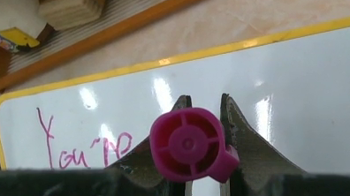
Input: Which one is more in the foreground, the whiteboard at (324, 98) or the magenta marker at (187, 145)?
Output: magenta marker
Input: Edge to edge, how wide is the magenta marker at (187, 145), in inches? Just the number.
Output: 0.7
